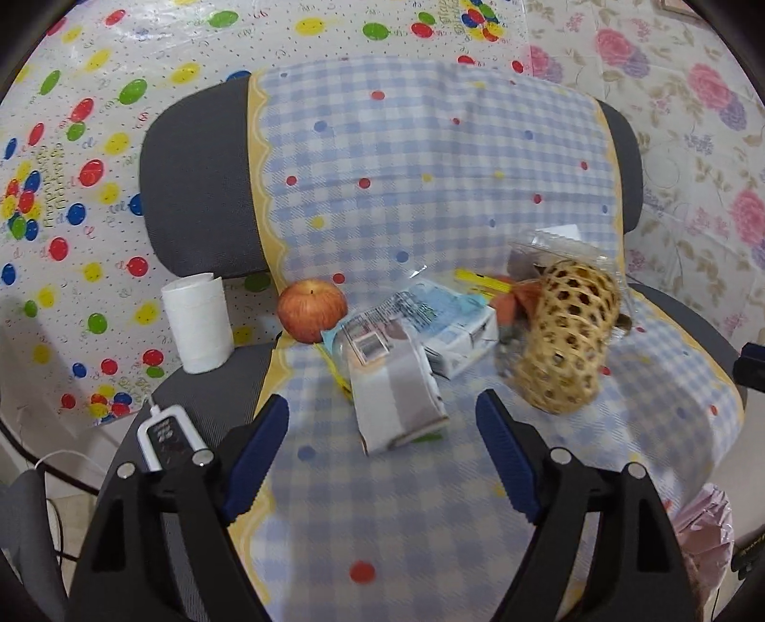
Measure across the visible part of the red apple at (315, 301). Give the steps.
Real size ≈ 7.8 cm
Opposite edges: (287, 331), (333, 283)
Apparent size = sqrt((333 - 287)^2 + (331 - 283)^2) = 66 px
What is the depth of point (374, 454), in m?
0.205
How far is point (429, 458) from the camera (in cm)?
19.4
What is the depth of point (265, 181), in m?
0.290
